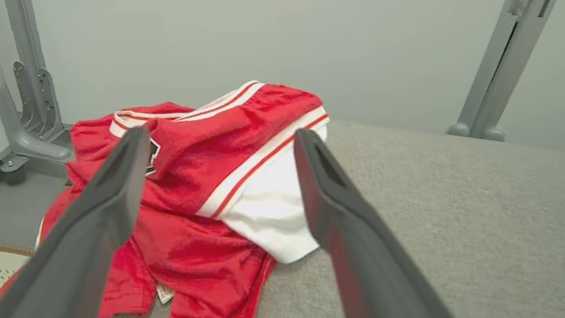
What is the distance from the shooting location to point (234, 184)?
0.906ft

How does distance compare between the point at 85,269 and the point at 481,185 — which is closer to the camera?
the point at 85,269

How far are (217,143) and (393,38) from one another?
1.800 ft

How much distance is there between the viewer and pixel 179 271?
9.83 inches

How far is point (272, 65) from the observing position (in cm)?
76.3

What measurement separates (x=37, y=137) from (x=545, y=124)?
1.18 metres

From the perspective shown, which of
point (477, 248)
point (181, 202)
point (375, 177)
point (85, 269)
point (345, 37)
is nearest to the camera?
point (85, 269)

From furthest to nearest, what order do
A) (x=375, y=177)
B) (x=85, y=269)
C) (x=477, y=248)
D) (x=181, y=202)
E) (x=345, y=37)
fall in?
(x=345, y=37), (x=375, y=177), (x=477, y=248), (x=181, y=202), (x=85, y=269)

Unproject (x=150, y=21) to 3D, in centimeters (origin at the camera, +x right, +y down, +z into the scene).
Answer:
(-28.6, -30.2, 72.5)

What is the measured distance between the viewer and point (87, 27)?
743 millimetres

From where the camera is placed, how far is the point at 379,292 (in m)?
0.07

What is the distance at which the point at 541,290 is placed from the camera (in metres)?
0.32

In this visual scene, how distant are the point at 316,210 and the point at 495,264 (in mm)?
298

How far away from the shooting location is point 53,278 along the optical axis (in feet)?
0.19

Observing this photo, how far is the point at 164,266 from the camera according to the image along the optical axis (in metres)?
0.25

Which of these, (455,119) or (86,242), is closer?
(86,242)

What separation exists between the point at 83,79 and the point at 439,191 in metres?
0.82

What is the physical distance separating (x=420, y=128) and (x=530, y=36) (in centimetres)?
24.8

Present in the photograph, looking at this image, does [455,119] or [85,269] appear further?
[455,119]

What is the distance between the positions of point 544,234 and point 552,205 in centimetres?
5.4

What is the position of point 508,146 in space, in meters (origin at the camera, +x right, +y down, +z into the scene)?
(0.281, -0.019, 0.510)

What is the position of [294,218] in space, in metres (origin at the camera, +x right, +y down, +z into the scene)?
(0.008, 0.045, 0.289)

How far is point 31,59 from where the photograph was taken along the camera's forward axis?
2.585 ft
